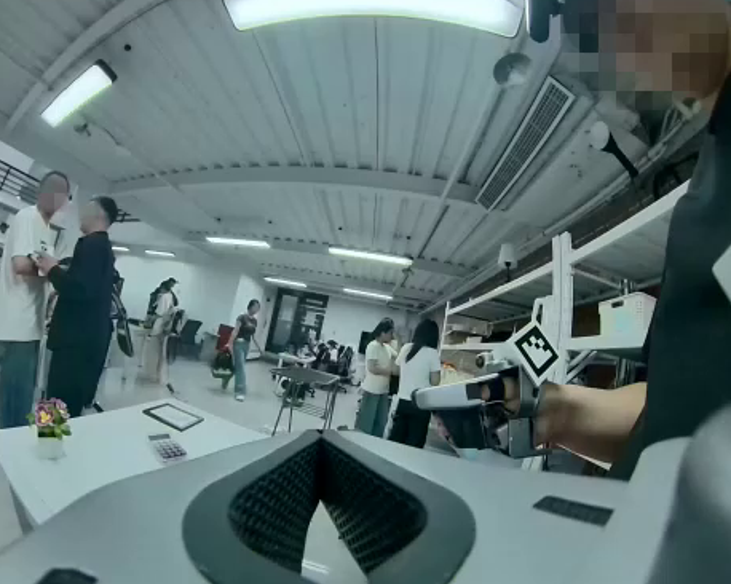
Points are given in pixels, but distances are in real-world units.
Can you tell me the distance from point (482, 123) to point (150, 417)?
95.91 inches

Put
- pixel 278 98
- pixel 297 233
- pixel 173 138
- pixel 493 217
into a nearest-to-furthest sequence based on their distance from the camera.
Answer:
pixel 278 98, pixel 173 138, pixel 493 217, pixel 297 233

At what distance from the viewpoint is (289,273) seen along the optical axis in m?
5.034

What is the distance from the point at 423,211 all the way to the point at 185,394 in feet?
12.939

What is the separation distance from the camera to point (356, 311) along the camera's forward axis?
17.180 feet

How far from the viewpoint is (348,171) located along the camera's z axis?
7.530 ft

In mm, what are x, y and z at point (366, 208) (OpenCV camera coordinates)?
(29, -1054, 2977)

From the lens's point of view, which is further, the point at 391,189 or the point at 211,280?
the point at 211,280

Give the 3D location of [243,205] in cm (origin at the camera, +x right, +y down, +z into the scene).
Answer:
(-174.9, -132.3, 314.3)

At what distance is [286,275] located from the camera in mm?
4999

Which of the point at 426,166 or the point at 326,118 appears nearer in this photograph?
the point at 326,118

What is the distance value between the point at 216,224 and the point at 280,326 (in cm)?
251.0

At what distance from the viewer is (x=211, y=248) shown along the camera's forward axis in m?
4.494

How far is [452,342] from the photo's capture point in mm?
2514

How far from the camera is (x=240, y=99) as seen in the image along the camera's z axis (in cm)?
147.9

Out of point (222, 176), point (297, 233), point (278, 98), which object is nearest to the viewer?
point (278, 98)

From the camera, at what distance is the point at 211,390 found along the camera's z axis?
302.2 centimetres

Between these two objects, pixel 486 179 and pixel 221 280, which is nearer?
pixel 486 179

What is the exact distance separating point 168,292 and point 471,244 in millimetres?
4488

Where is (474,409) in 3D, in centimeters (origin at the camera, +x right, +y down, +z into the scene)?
(14.5, 14.7, 28.6)

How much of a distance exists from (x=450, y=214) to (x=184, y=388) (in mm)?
4344

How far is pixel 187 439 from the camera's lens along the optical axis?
58.0cm

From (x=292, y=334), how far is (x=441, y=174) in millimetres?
4163
